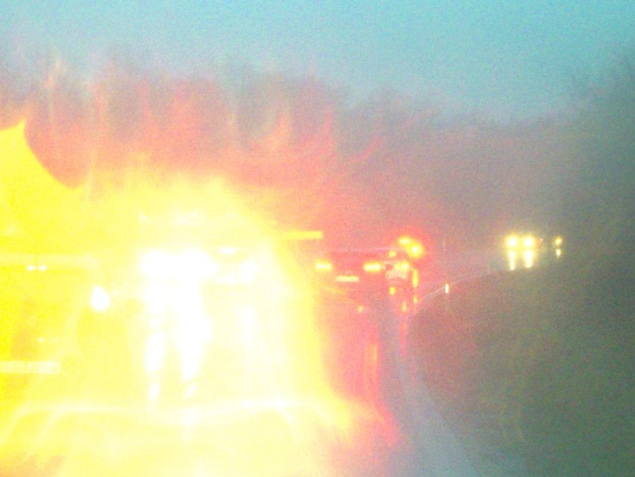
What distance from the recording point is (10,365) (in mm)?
20880

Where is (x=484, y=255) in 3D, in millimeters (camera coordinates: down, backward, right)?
(366, -55987, 3663)

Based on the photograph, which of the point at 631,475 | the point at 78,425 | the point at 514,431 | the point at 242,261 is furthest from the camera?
the point at 242,261

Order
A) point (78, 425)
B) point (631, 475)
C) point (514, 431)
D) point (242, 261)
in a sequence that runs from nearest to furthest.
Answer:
point (631, 475) < point (78, 425) < point (514, 431) < point (242, 261)

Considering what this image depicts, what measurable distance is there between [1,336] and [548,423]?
4.98m

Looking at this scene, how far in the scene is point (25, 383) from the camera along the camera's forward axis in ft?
68.5

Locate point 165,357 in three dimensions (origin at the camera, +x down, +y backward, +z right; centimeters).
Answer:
(98, -2108, -127)

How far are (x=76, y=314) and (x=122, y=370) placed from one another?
60 cm

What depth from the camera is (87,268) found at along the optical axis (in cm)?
2116

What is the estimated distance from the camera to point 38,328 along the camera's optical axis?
68.4 feet

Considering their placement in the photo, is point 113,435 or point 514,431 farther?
point 514,431

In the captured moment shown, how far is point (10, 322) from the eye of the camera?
20.9m

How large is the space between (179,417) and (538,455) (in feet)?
9.73

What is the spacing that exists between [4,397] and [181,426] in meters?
1.48

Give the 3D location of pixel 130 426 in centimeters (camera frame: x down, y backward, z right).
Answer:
(154, -2096, -155)

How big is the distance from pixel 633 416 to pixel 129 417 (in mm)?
4540

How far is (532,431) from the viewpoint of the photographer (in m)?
22.4

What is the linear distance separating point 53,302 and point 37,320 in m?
0.20

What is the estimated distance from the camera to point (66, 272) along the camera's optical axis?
21371 mm

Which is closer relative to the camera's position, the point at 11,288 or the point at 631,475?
the point at 631,475

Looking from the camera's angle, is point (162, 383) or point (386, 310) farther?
point (386, 310)

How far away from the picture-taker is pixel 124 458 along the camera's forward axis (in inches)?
826

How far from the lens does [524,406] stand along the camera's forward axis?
25028mm
